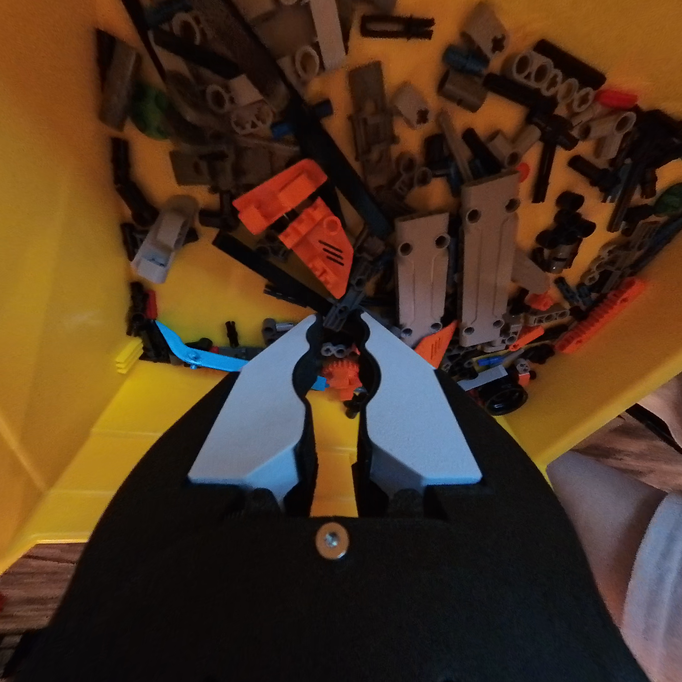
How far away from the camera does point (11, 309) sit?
0.081m

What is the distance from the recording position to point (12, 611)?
2.899m

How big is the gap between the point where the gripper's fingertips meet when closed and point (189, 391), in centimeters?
9.6

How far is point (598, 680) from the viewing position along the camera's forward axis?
37 mm

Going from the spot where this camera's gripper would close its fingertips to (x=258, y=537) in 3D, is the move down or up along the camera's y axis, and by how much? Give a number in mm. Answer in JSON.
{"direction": "down", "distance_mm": 49}

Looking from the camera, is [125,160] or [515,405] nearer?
[125,160]

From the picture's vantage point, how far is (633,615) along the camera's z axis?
165 mm

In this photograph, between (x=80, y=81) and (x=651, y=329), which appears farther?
(x=651, y=329)

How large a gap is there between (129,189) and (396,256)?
111 millimetres

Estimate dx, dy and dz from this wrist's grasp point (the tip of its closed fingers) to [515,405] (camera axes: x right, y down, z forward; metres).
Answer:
(0.128, 0.061, 0.055)

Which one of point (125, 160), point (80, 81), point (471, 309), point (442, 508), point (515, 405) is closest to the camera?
point (442, 508)

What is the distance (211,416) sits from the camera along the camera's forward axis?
0.259ft

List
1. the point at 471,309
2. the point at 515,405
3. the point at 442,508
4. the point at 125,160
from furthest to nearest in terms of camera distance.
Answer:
the point at 515,405 → the point at 471,309 → the point at 125,160 → the point at 442,508

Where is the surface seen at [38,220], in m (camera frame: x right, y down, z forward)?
(-0.086, -0.034, 0.081)

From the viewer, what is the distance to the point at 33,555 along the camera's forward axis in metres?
2.064

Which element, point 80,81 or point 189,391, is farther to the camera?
point 189,391

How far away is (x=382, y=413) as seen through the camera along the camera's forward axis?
0.079m

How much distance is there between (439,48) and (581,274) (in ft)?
0.450

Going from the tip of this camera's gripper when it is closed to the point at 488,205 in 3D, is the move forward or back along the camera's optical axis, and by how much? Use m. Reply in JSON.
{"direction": "back", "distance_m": 0.032}

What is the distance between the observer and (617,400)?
0.542 feet

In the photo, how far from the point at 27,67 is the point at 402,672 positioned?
14.4 cm

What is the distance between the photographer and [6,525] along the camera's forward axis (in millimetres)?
99

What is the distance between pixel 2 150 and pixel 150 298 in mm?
78

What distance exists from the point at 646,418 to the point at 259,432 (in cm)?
69.8

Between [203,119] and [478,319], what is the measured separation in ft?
0.490

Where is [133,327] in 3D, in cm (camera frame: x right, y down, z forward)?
(-10.4, -0.7, 14.3)

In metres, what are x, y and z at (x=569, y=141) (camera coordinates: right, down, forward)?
(0.093, -0.081, 0.116)
